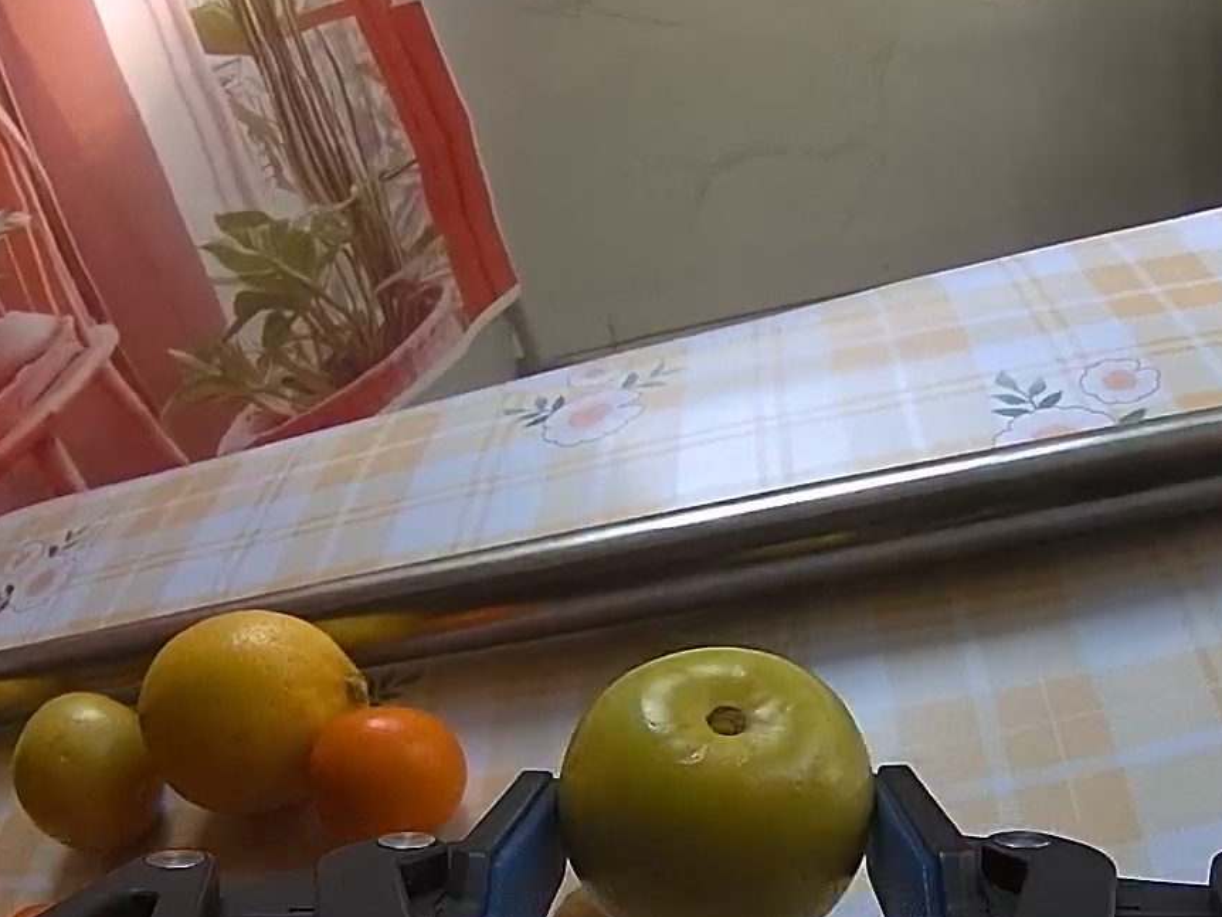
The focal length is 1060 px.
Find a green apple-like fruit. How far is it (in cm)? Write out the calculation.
Position in the image: (712, 778)
Endpoints: (559, 804), (872, 804)
Size in the image = 872 - 559 = 313 px
Physical size ≈ 3.9 cm
Depth = focal length × physical size / size in the image = 1060 × 3.9 / 313 = 13.2 cm
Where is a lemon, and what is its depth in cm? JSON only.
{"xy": [240, 695], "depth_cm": 24.2}
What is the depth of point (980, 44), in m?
1.191
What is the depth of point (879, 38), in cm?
118.6
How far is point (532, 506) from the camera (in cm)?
34.8
